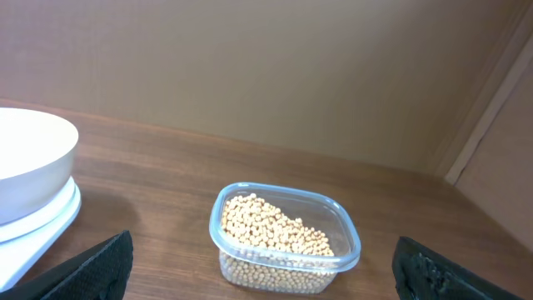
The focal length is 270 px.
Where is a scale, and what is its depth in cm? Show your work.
Pixel: (30, 233)
Edge pixels: (19, 218), (49, 246)
Apparent size = sqrt((49 - 19)^2 + (246 - 218)^2) = 41 px
True size ≈ 3.9 cm
Distance from the camera = focal length * true size / apparent size = 270 * 3.9 / 41 = 25.7 cm
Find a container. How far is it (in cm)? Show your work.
Pixel: (263, 269)
Edge pixels: (210, 229), (360, 251)
Apparent size = sqrt((360 - 210)^2 + (251 - 229)^2) = 152 px
True size ≈ 15.2 cm
Distance from the camera = focal length * true size / apparent size = 270 * 15.2 / 152 = 27.0 cm
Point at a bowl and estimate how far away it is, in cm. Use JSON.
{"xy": [37, 133], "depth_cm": 33.1}
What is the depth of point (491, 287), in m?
0.061
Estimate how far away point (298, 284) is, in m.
0.275
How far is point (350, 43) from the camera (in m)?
0.549
